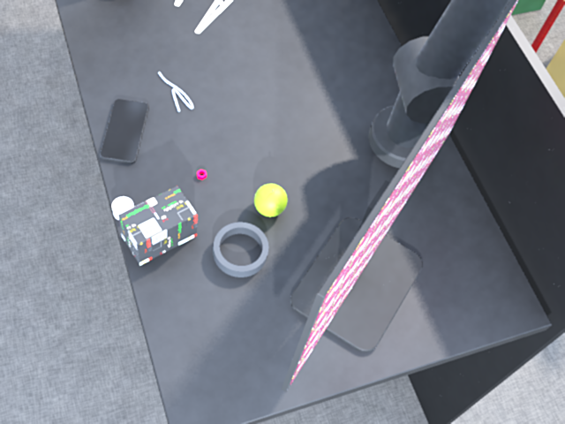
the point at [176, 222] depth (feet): 4.1
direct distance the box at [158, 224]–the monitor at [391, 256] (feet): 1.4
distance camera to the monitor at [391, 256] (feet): 4.4
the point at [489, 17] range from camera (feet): 3.7
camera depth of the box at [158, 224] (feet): 4.0
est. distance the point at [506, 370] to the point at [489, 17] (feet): 2.6
